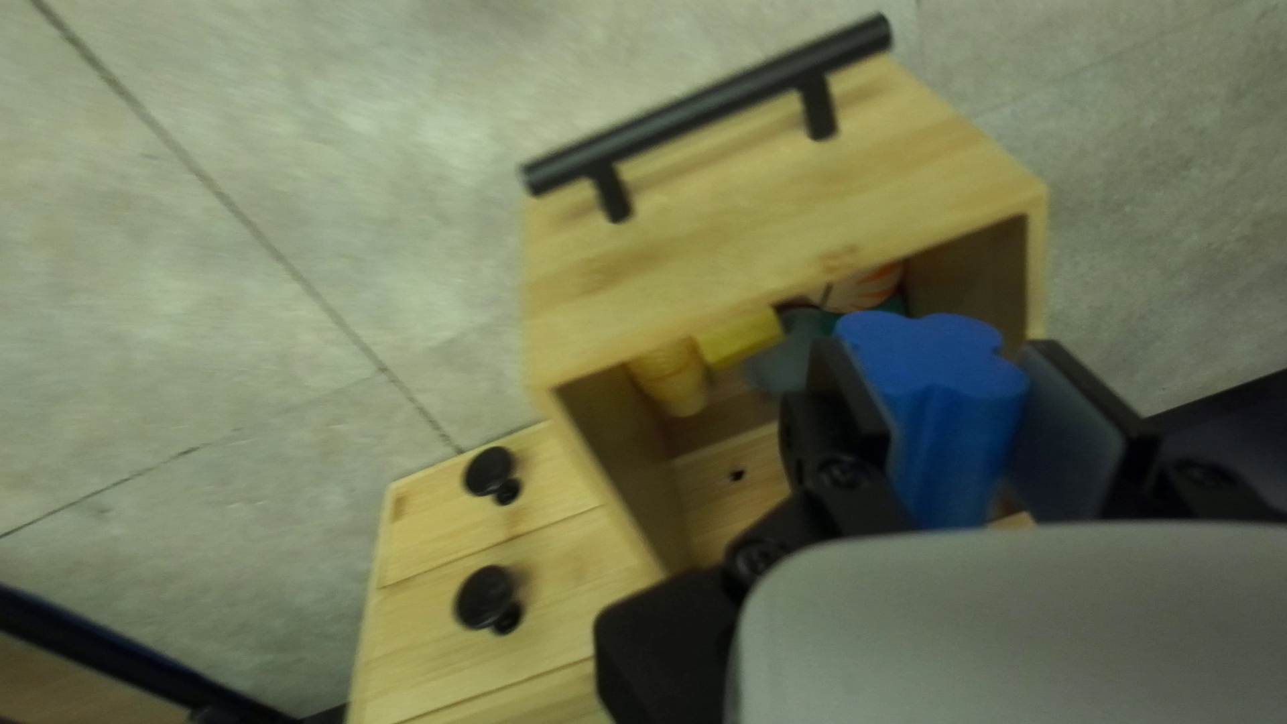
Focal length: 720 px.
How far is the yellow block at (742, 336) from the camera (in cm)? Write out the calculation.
True span ≈ 4.0 cm
Edge pixels: (702, 357), (776, 320)
Span in pixels = √((776 - 702)² + (357 - 320)²) = 83 px
Depth = focal length × true span / span in pixels = 720 × 4.0 / 83 = 34.7 cm
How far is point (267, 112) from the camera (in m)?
0.293
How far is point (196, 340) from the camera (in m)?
0.359
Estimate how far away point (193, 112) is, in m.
0.289
